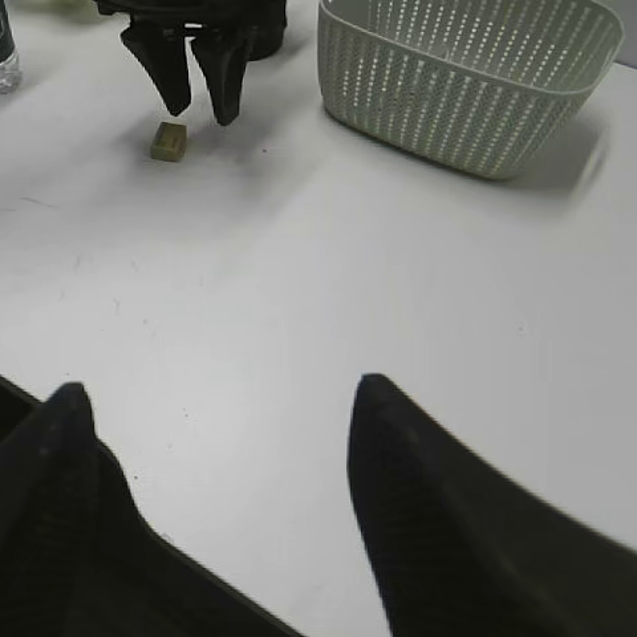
required lateral move for the eraser:
left
axial distance tip to the eraser:
40.9 cm
